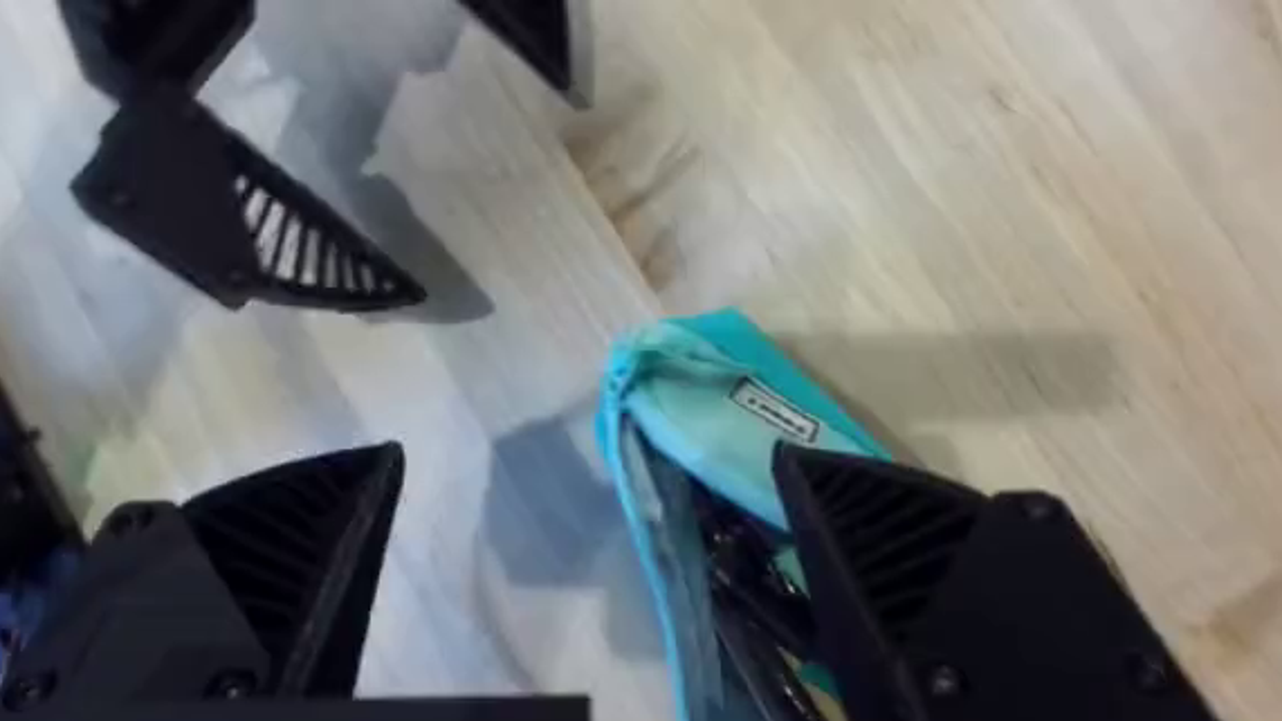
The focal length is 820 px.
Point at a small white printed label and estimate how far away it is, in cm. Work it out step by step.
Pixel: (751, 396)
Opposite edges: (737, 387), (816, 435)
Size in pixels = sqrt((816 - 737)^2 + (435 - 387)^2) = 92 px
Real size: about 3.1 cm
Distance from the camera = focal length * real size / size in pixels = 820 * 3.1 / 92 = 27.6 cm
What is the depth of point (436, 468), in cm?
35.5
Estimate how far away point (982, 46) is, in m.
0.307
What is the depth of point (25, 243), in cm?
39.3
